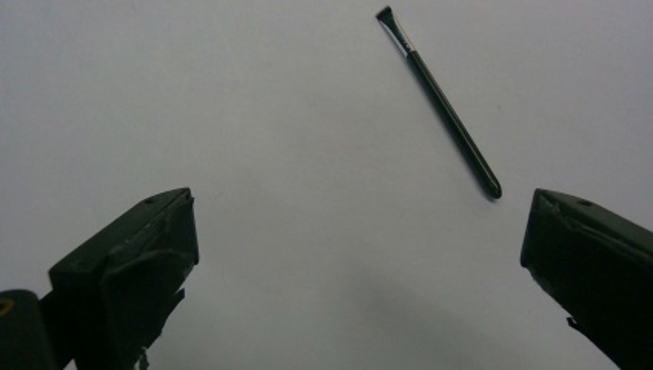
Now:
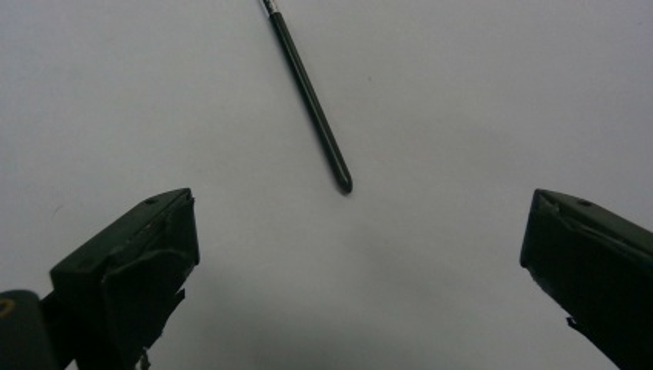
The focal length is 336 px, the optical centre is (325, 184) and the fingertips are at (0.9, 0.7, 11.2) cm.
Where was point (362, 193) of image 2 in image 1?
[509, 200]
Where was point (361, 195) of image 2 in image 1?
[507, 201]
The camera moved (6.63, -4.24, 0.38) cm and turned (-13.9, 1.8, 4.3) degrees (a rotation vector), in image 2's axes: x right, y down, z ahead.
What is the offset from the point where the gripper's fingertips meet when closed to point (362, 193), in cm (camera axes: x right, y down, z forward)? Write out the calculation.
Match in image 1: (509, 200)
Lens distortion: small
Corrected for the turn = (509, 200) rotated by (13.9, -1.8, -4.3) degrees = (497, 104)
Parallax in x = 497 − 362 = 135 px
Pixels from centre = 497 − 325 = 172 px
Depth = (focal length × move right − pixels from centre × move ahead) / parallax = (336 × 6.63 − 172 × 0.38) / 135 = (2227.68 − 65.36) / 135 = 2162.32 / 135 = 16.0 cm
Right of the camera = (x − centre x) × depth / focal length = (362 − 325) × 16.0 / 336 = 1.8 cm
Down from the camera = (y − centre y) × depth / focal length = (193 − 184) × 16.0 / 336 = 0.4 cm
From the fingertips = (right, down, depth) − fingertips = (1.8, 0.4, 16.0) − (0.9, 0.7, 11.2) = (0.9, -0.3, 4.8) cm
Would closing now pinch that exact spot? no
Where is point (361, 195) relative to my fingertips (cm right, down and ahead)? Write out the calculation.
Match in image 1: (507, 201)
Lens distortion: small
Corrected for the turn = (507, 201) rotated by (13.9, -1.8, -4.3) degrees = (495, 106)
Parallax in x = 495 − 361 = 134 px
Pixels from centre = 495 − 325 = 170 px
Depth = (focal length × move right − pixels from centre × move ahead) / parallax = (336 × 6.63 − 170 × 0.38) / 134 = (2227.68 − 64.6) / 134 = 2163.08 / 134 = 16.1 cm
Right of the camera = (x − centre x) × depth / focal length = (361 − 325) × 16.1 / 336 = 1.7 cm
Down from the camera = (y − centre y) × depth / focal length = (195 − 184) × 16.1 / 336 = 0.5 cm
From the fingertips = (right, down, depth) − fingertips = (1.7, 0.5, 16.1) − (0.9, 0.7, 11.2) = (0.8, -0.2, 4.9) cm
Would closing now pinch that exact spot? no
